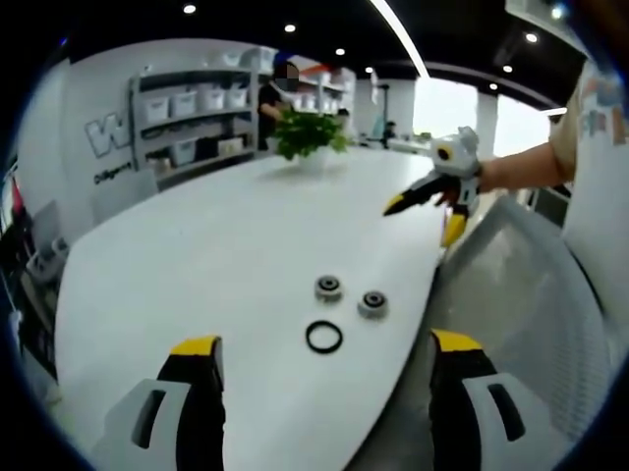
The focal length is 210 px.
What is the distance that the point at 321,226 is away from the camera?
0.494 m

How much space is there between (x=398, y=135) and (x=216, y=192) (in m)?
4.495

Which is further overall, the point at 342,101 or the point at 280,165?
the point at 342,101

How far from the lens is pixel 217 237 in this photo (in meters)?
0.451

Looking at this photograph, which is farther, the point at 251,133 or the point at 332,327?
the point at 251,133

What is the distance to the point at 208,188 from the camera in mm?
798

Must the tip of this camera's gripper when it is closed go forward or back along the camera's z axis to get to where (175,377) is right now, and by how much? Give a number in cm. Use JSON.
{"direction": "back", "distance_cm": 5.8}

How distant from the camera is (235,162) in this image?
2.626 m

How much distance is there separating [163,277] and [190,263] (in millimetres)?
67

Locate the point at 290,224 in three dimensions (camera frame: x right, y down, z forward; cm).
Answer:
(-7.5, -4.0, 50.3)

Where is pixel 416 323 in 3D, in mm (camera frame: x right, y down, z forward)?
(133, 116, 256)

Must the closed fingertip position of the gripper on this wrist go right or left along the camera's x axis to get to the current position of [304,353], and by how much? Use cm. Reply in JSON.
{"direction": "left", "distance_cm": 2.4}

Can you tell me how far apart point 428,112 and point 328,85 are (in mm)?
2758

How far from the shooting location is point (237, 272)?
351 millimetres

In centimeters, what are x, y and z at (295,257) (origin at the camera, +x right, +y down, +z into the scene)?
(-4.9, 3.2, 38.9)

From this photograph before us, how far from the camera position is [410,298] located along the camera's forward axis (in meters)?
0.296

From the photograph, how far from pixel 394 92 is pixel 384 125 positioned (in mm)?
3838

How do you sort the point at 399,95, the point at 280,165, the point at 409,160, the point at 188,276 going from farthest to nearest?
the point at 399,95
the point at 409,160
the point at 280,165
the point at 188,276

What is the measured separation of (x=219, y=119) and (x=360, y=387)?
3053 millimetres

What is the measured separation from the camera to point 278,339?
0.242 m

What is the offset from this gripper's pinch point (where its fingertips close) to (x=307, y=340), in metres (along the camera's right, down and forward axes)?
(-0.021, 0.065, 0.124)

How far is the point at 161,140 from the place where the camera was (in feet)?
5.639

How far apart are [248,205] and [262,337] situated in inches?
18.16

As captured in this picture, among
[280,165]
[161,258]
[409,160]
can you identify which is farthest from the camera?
[409,160]

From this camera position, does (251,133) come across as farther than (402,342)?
Yes

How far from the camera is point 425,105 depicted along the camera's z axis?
3998 millimetres

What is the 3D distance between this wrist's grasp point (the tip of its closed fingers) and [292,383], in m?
0.130
